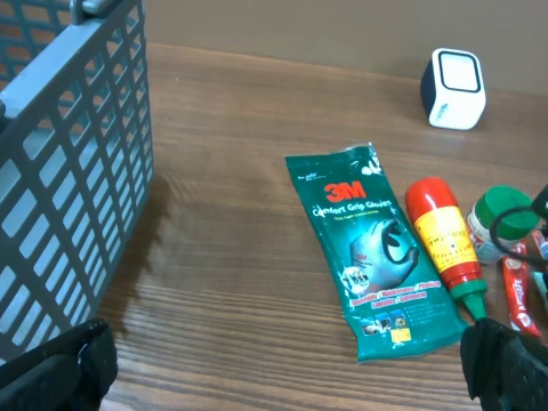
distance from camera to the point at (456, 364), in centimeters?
37.9 centimeters
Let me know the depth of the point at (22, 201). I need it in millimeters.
214 millimeters
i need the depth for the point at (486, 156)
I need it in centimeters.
59.7 centimeters
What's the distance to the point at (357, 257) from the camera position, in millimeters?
430 millimeters
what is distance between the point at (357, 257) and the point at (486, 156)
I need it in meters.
0.337 meters
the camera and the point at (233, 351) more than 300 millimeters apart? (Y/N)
Y
